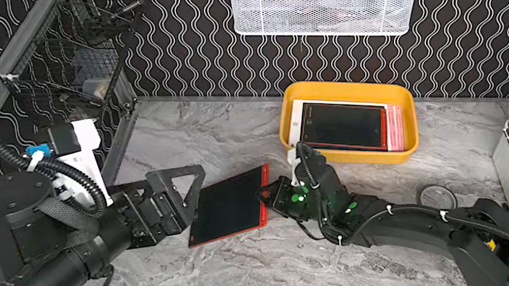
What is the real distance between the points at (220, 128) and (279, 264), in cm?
43.1
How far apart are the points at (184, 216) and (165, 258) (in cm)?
56.3
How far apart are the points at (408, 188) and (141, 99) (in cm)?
81.0
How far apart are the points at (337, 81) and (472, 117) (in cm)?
39.6
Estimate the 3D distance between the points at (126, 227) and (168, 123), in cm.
78.4
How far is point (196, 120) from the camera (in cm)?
117.7
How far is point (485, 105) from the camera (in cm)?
122.0
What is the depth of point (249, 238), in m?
0.956
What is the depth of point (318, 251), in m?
0.936
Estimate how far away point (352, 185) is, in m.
1.054
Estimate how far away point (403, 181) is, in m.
1.056
